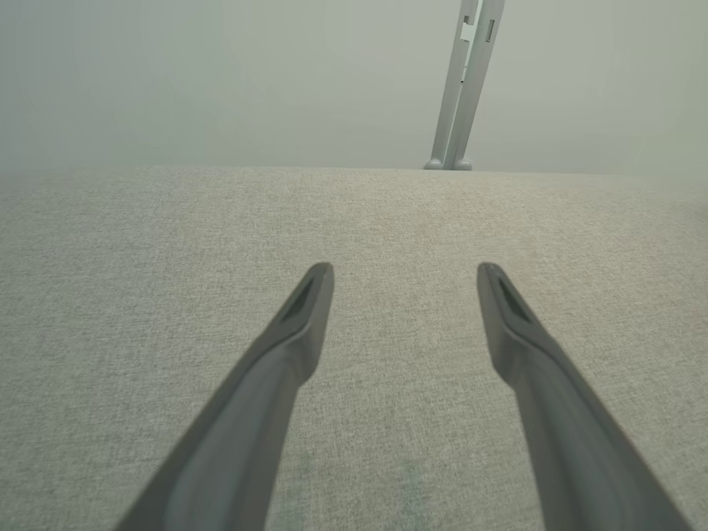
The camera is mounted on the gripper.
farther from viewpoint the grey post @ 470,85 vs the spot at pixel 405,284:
the grey post @ 470,85
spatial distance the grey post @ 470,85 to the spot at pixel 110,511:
72.9 cm
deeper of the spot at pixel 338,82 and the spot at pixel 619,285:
the spot at pixel 338,82
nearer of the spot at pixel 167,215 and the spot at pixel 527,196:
the spot at pixel 167,215
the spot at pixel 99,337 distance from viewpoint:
20.3 cm
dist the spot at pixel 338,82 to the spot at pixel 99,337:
55.1 cm
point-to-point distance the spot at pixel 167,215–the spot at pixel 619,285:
35.2 cm
